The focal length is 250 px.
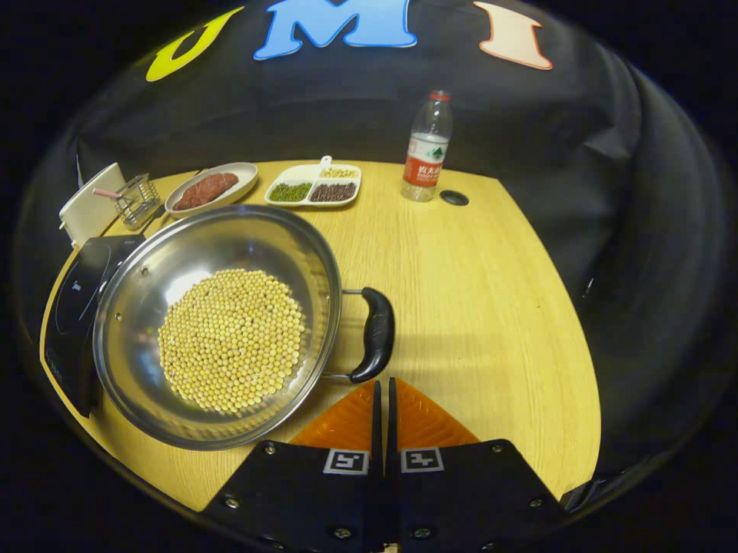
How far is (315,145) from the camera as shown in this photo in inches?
19.41

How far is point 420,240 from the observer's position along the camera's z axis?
0.332 meters

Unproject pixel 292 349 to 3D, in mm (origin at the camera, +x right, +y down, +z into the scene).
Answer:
(-68, 72, 201)

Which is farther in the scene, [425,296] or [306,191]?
[306,191]

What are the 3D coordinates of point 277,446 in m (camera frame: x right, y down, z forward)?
(-0.035, 0.070, 0.065)

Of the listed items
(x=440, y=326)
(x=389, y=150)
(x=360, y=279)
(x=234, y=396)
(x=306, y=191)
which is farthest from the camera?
(x=389, y=150)

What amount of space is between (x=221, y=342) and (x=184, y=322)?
0.061m

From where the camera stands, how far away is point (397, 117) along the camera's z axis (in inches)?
16.42

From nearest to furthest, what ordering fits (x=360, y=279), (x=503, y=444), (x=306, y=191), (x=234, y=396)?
1. (x=503, y=444)
2. (x=234, y=396)
3. (x=360, y=279)
4. (x=306, y=191)

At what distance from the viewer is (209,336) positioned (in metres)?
0.203

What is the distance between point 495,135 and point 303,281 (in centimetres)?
51.4

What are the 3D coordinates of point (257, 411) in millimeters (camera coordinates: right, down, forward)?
(-92, 123, 158)

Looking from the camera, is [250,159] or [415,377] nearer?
[415,377]

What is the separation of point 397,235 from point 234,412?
30.6 cm

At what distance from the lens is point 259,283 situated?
24.6 centimetres

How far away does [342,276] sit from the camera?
286 millimetres

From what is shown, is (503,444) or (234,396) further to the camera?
(234,396)

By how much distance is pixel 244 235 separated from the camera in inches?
9.97

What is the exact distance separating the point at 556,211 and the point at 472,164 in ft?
0.830

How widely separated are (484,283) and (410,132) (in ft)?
1.317

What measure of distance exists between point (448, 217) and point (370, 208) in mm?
127

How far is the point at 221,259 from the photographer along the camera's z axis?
10.14 inches

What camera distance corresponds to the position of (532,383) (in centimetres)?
18.8
